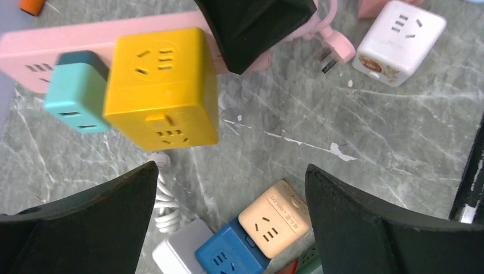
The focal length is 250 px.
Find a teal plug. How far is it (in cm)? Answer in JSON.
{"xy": [76, 91], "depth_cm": 15.3}
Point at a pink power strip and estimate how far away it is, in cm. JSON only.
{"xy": [32, 48], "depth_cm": 16.9}
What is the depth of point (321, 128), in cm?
30.0
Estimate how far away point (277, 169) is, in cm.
31.2
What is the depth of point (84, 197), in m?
0.09
